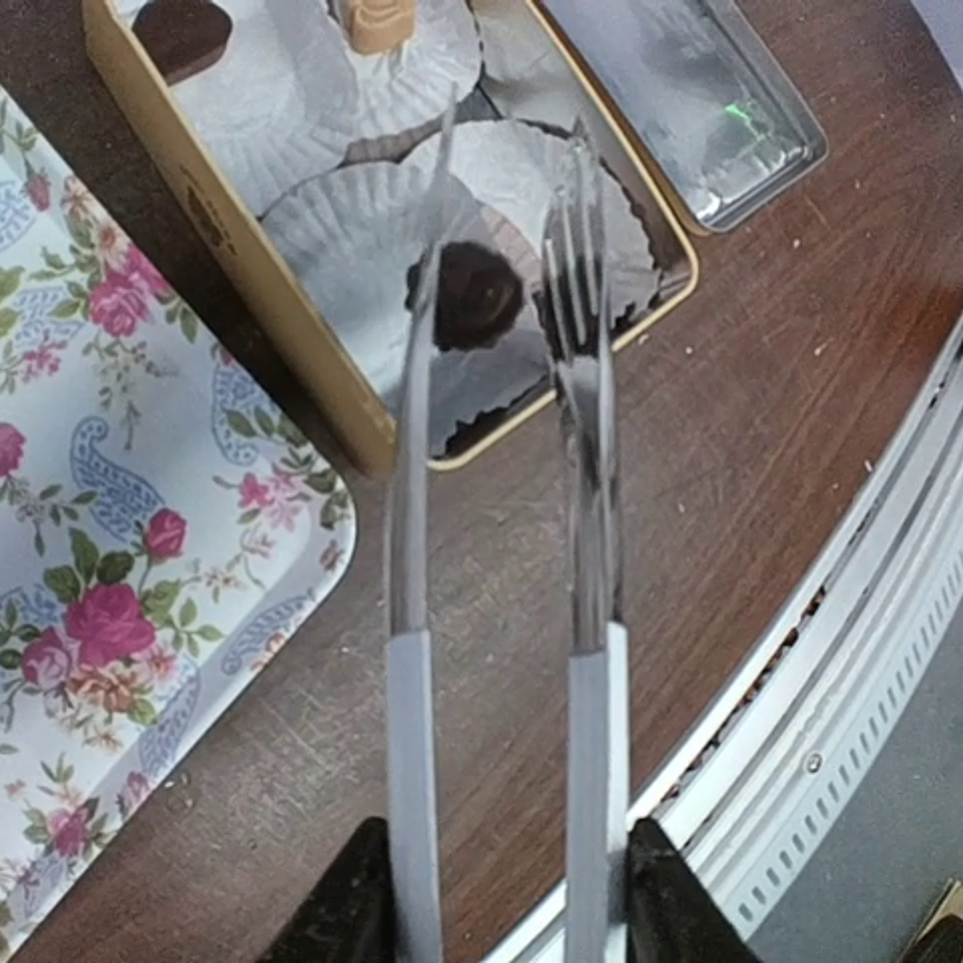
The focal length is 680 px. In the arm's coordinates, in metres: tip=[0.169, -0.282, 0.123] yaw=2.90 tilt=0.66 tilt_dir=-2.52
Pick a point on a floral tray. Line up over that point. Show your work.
Floral tray: at (93, 530)
Spot straight below the gripper: (509, 849)
Error right in the picture ≈ -0.073 m
Error up in the picture ≈ 0.048 m
Picture right, in the arm's axes = (cos(yaw), sin(yaw)) = (cos(2.90), sin(2.90)) = (-0.971, 0.239)
Picture up, in the arm's axes = (-sin(yaw), cos(yaw)) = (-0.239, -0.971)
Move = error right · picture right + error up · picture up = -0.073 · (-0.971, 0.239) + 0.048 · (-0.239, -0.971) = (0.059, -0.064) m
New position = tip + move = (0.169, -0.282) + (0.059, -0.064) = (0.228, -0.346) m
Distance to move = √(0.059² + (-0.064)²) = 0.087 m
Lined up to begin with (within 0.02 m)? 0.087 ≥ 0.02, so no
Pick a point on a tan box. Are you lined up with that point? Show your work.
Tan box: at (293, 326)
Spot straight below the gripper: (509, 849)
Error right in the picture ≈ -0.021 m
Error up in the picture ≈ 0.100 m
Picture right, in the arm's axes = (cos(yaw), sin(yaw)) = (cos(2.90), sin(2.90)) = (-0.971, 0.239)
Picture up, in the arm's axes = (-sin(yaw), cos(yaw)) = (-0.239, -0.971)
Move = error right · picture right + error up · picture up = -0.021 · (-0.971, 0.239) + 0.100 · (-0.239, -0.971) = (-0.004, -0.102) m
New position = tip + move = (0.169, -0.282) + (-0.004, -0.102) = (0.165, -0.384) m
Distance to move = √((-0.004)² + (-0.102)²) = 0.102 m
Lined up (within 0.02 m)? 0.102 ≥ 0.02, so no
